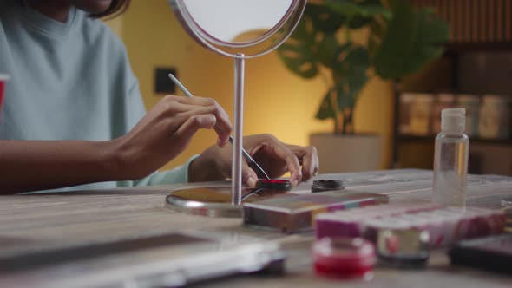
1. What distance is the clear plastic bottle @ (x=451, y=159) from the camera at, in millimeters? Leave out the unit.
1053
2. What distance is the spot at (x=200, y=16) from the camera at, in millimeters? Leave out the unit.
956
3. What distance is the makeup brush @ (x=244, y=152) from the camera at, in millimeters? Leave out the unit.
1186
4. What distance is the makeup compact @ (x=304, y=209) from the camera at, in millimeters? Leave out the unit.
898
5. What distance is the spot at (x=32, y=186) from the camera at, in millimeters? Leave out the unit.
1186
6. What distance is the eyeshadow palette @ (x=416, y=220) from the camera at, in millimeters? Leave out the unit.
832
